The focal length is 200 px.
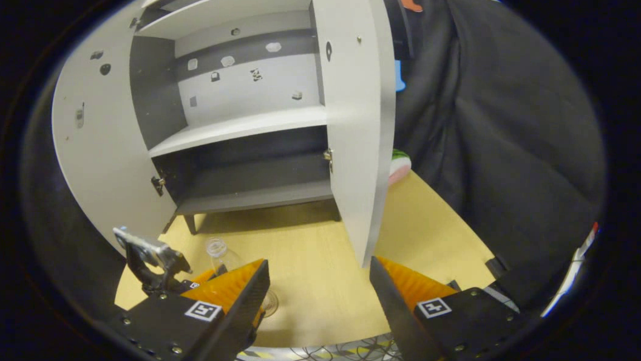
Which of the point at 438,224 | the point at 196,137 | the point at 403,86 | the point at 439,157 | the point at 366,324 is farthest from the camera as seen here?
the point at 439,157

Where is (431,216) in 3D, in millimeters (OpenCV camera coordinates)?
(363, 130, 553)

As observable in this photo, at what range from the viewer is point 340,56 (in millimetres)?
219

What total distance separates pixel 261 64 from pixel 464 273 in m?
0.944

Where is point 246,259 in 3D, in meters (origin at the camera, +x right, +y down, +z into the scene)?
(-0.215, 0.258, 0.493)

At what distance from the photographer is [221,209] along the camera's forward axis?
1.658 ft

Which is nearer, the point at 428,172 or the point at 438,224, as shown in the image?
the point at 438,224

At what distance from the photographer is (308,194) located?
53.8cm

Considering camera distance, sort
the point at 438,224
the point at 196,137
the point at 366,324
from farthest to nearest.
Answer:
the point at 438,224 → the point at 196,137 → the point at 366,324

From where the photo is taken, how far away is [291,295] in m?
0.387

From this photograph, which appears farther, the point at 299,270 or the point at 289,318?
the point at 299,270

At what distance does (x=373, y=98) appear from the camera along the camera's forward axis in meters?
0.167

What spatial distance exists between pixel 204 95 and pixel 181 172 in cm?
31.8

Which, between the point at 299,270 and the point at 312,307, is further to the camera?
the point at 299,270

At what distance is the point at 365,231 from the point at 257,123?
364mm

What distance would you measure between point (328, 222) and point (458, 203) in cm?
85.5

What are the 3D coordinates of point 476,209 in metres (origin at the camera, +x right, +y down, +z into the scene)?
(0.865, 0.181, 0.812)

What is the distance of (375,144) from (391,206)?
0.494 metres

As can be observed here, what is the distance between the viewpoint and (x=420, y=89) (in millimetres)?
670

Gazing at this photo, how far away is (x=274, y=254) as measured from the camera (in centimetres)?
50.4

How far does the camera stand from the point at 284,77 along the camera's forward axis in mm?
571

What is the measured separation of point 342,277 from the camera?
423 millimetres

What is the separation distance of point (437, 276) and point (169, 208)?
78.0 cm
